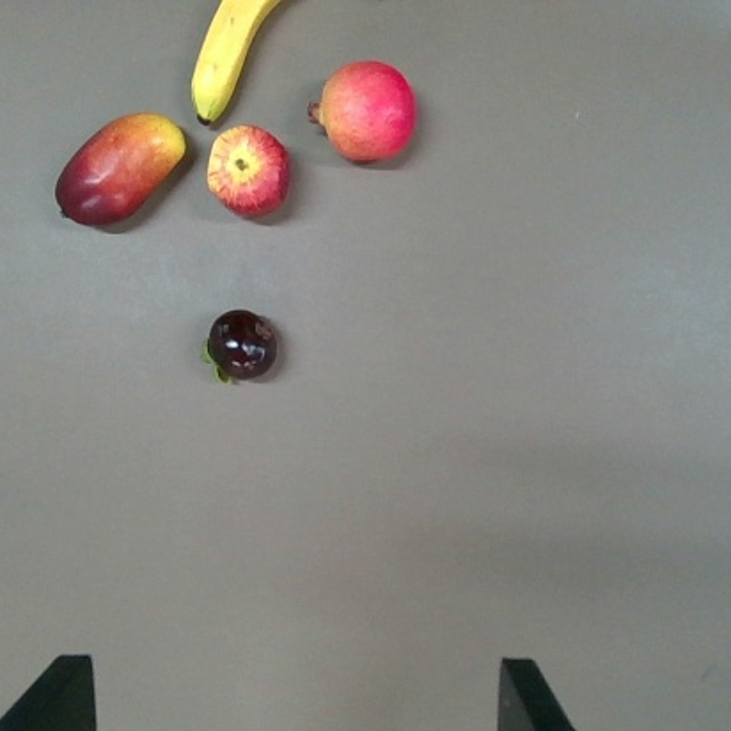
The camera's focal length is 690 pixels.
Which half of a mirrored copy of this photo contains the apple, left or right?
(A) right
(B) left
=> (A)
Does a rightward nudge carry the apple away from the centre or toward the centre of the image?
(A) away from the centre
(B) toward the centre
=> (B)
